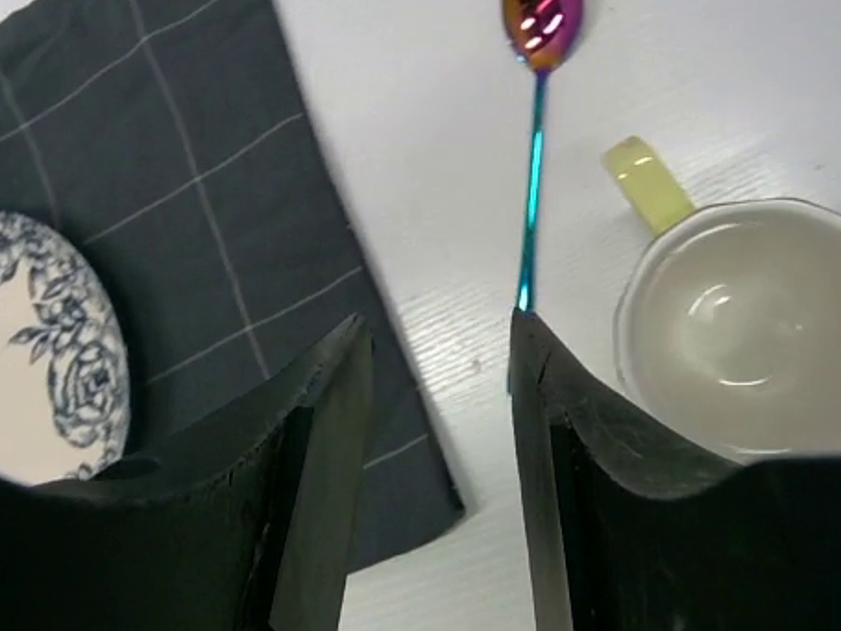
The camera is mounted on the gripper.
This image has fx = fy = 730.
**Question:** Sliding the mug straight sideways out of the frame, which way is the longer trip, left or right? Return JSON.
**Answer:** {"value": "left"}

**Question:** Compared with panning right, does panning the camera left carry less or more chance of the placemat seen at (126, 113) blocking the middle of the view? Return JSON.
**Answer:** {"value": "more"}

